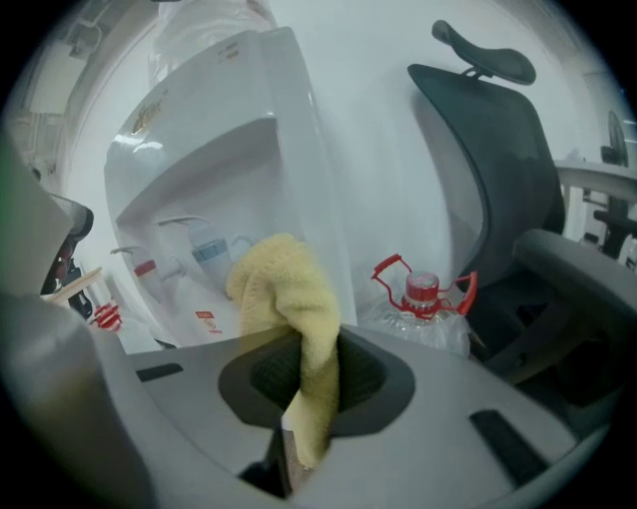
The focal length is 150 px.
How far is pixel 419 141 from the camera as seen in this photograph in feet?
0.954

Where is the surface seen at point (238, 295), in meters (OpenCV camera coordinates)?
(-0.058, 0.030, 0.100)

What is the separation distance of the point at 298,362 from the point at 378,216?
35.4 cm

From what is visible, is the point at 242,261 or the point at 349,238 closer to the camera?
the point at 242,261

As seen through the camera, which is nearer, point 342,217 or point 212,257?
point 212,257

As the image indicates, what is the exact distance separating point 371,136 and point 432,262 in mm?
393

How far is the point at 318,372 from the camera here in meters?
0.086

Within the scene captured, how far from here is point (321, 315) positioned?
8.8 cm

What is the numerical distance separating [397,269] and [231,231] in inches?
15.80

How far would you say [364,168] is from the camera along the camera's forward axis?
12.47 inches

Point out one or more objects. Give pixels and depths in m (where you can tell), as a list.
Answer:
- red handle (467, 295)
- dispenser (219, 149): 0.085 m
- cloth (290, 297): 0.088 m

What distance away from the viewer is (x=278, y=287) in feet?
0.297

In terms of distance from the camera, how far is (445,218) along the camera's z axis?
1.167ft

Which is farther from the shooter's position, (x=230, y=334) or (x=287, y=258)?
(x=230, y=334)

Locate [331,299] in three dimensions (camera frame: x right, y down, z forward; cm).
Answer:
(0.8, 2.9, 9.3)

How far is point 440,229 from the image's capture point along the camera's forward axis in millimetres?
365

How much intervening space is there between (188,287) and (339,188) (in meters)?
0.342

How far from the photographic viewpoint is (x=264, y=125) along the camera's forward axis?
73 mm
